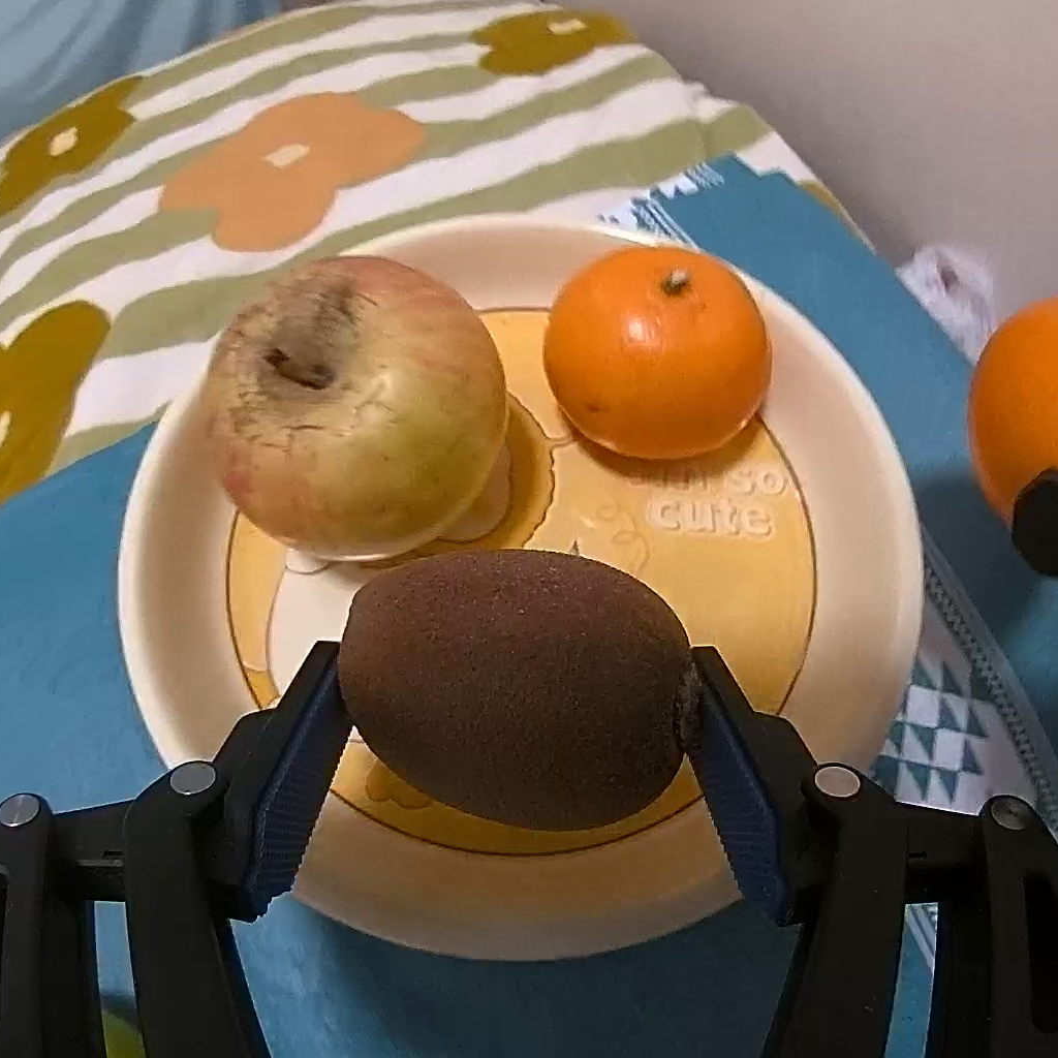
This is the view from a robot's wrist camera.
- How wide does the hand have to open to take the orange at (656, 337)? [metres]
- 0.058 m
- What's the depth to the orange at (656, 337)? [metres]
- 0.142 m
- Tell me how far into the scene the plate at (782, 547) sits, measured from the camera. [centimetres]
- 16.3 cm
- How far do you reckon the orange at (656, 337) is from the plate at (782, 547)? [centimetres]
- 6.8 cm
